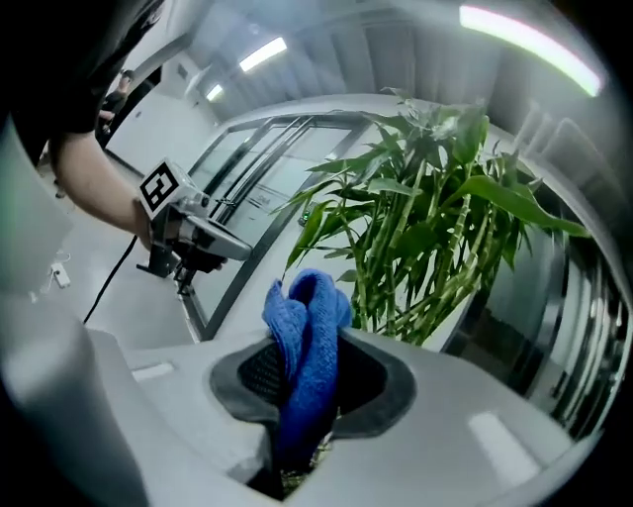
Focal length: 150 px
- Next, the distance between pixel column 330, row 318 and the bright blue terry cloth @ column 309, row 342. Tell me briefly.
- From pixel column 330, row 318 to the bright blue terry cloth @ column 309, row 342 it is 0.7in.
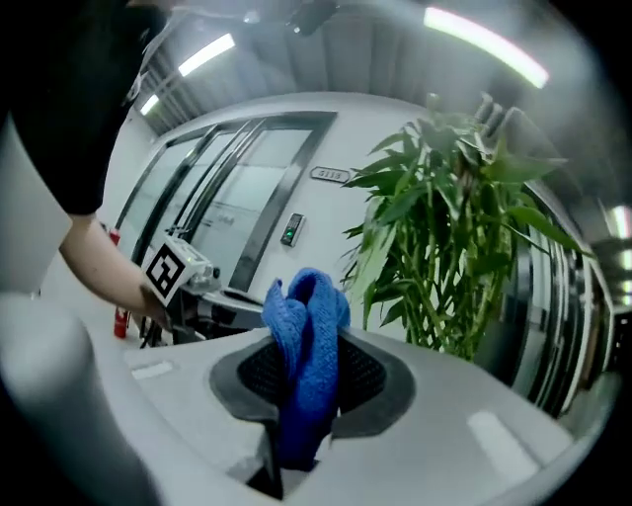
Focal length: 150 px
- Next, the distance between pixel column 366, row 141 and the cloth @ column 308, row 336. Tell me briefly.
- From pixel column 366, row 141 to the cloth @ column 308, row 336 it is 51.7in.
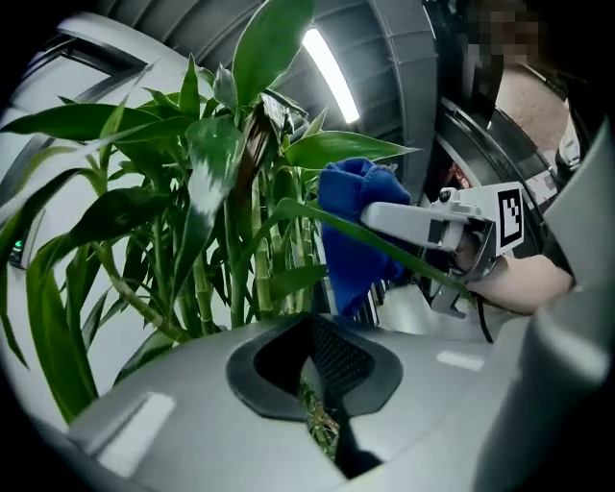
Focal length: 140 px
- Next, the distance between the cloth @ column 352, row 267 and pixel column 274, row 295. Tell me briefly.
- From the cloth @ column 352, row 267 to pixel column 274, row 295 it is 3.5in.
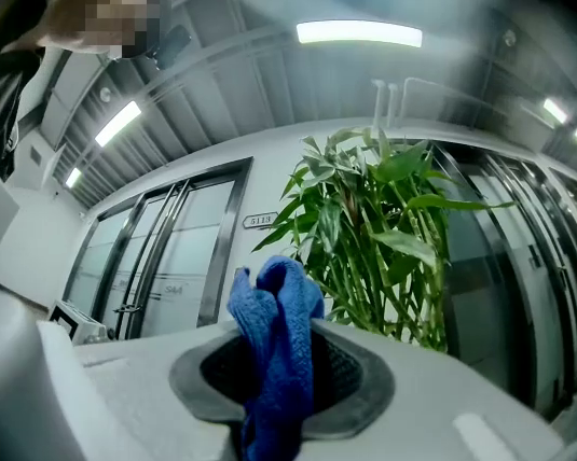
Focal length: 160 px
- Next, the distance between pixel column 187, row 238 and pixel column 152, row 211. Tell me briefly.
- From pixel column 187, row 238 to pixel column 152, row 211 it is 36.8in.
